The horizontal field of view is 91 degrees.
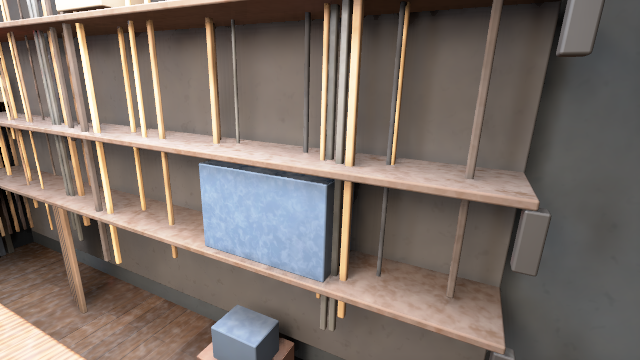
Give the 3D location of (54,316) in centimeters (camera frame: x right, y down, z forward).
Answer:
(-185.8, 95.5, 221.8)

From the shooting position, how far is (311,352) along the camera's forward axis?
1880mm

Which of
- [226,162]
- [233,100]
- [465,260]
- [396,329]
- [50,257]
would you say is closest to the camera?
[465,260]

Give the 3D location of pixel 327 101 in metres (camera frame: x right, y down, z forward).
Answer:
(0.027, -0.280, 1.131)

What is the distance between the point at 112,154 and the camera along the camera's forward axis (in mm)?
2088

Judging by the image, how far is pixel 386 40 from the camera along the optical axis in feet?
3.838

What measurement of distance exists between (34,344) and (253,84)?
125.2 centimetres

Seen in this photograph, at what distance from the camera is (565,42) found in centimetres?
69.7

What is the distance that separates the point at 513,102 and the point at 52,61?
96.18 inches

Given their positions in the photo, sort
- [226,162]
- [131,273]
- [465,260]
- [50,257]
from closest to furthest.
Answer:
[465,260] → [226,162] → [131,273] → [50,257]

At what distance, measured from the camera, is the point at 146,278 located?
97.54 inches

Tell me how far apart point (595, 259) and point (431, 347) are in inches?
28.25

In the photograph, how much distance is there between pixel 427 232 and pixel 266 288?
953 millimetres

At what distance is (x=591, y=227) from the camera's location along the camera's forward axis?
1.128 meters

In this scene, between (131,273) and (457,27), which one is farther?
(131,273)

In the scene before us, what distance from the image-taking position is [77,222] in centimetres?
206.7

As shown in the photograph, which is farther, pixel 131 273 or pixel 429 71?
pixel 131 273

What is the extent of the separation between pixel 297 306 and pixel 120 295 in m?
1.641

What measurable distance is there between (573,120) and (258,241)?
3.997ft

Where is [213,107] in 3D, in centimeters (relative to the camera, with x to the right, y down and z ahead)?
(-46.8, -31.9, 139.3)

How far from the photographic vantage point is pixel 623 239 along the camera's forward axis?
1095 millimetres

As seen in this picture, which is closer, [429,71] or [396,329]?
[429,71]

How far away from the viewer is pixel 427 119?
3.845 feet
